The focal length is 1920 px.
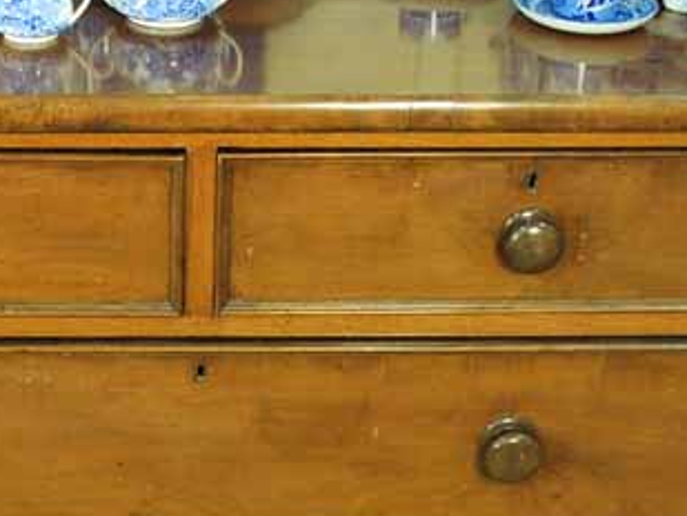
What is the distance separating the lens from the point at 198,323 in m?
1.77

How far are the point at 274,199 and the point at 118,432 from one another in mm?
288

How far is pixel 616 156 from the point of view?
174 centimetres

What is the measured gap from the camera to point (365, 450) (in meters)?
1.87

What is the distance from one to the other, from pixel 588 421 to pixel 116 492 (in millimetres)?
463

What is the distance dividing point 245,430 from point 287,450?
48 millimetres

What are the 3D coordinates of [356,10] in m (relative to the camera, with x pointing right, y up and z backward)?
(0.01, 0.24, -1.88)

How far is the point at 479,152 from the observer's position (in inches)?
67.8

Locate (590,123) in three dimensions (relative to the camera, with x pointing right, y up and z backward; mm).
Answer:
(214, 117, -1702)

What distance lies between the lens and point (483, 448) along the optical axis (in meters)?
1.88

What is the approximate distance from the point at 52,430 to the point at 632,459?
567 mm

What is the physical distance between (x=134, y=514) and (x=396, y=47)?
1.72ft

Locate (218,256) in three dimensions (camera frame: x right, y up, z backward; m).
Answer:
(-0.11, 0.00, -1.74)

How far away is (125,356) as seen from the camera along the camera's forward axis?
1.79 m

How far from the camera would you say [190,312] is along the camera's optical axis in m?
1.77

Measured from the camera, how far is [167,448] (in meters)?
1.85

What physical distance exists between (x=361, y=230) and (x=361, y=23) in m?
0.22

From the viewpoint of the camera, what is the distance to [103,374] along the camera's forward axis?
5.90 feet
